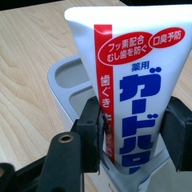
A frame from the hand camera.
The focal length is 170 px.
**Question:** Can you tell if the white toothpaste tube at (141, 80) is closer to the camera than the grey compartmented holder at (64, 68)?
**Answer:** Yep

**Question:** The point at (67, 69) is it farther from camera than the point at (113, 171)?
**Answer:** Yep

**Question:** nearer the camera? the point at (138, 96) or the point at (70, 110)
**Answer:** point at (138, 96)

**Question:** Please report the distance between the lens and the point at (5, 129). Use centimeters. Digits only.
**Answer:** 24.4

